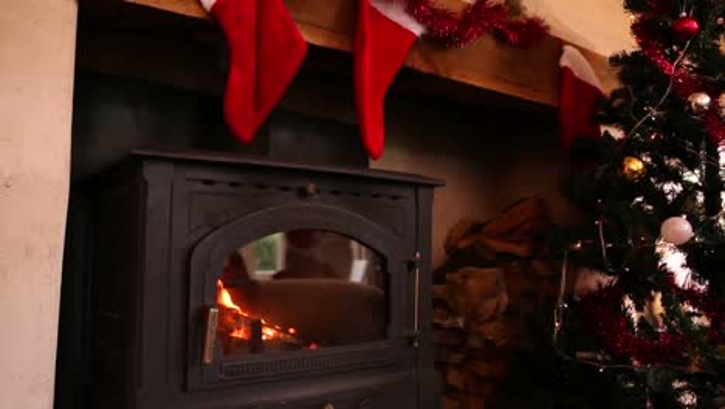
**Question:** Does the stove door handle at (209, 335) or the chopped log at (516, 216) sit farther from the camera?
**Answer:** the chopped log

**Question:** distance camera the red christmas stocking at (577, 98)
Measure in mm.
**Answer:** approx. 2603 millimeters

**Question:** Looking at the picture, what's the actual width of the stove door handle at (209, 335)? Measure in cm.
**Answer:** approx. 2 centimeters

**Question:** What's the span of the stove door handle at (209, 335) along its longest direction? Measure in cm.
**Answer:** approx. 12 centimeters

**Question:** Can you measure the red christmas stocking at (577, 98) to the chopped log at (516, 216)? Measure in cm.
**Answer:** approx. 44 centimeters

